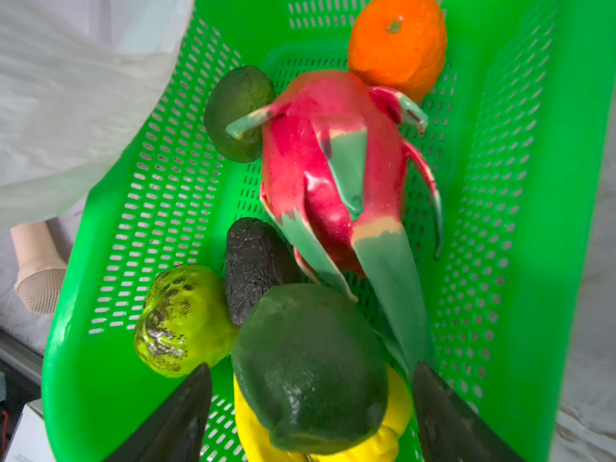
dist the round green fruit at column 308, row 360 to the green basket at column 528, row 160? A rough figure will do.
=> ~12 cm
Please give distance of the banana at column 388, row 444 from the dragon fruit at column 324, row 160. A rough figure will do.
=> ~13 cm
Camera distance of the round green fruit at column 308, row 360? A rough figure will do.
=> ~10 cm
Relative to the camera, is the banana at column 388, row 444 nearer than the bumpy green fruit at column 182, row 320?
=> yes
Given the dark avocado at column 256, row 260 and the green basket at column 528, row 160, return the one closer to the camera.
=> the green basket
So how far away from us is the dragon fruit at column 324, row 160 in this picture? A rough figure will do.
=> ~12 cm
Is the surface at column 38, row 420 farther from the camera than the surface at column 518, row 114, or is it the other way around?
=> the surface at column 38, row 420
Please tell me whether the surface at column 266, row 186 or the surface at column 365, row 412 is farther from the camera.
=> the surface at column 266, row 186
